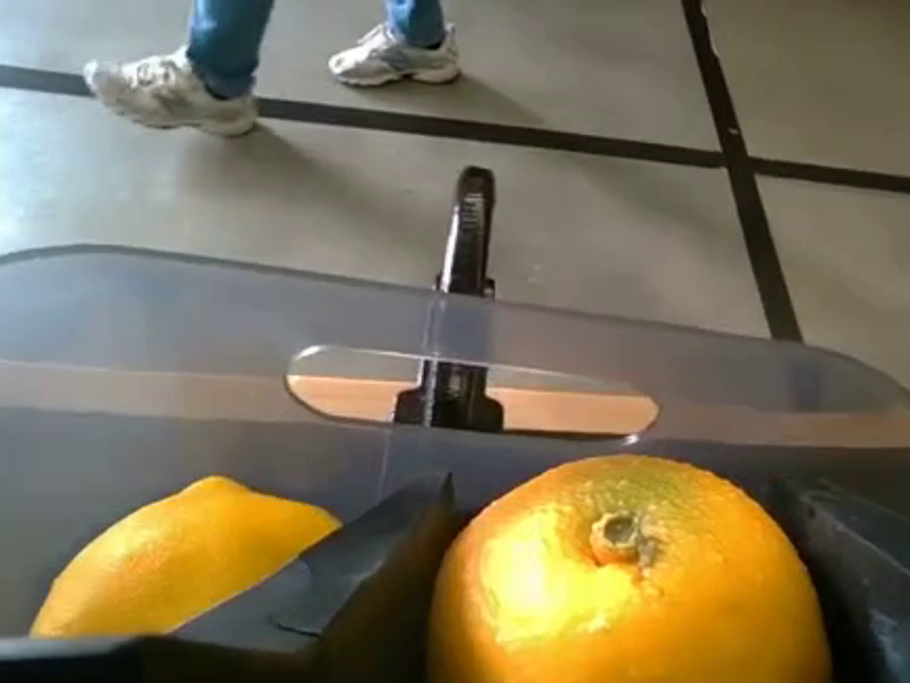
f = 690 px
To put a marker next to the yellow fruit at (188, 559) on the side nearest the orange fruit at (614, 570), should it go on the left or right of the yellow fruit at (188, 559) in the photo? Right
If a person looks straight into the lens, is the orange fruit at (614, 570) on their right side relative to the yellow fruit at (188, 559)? No
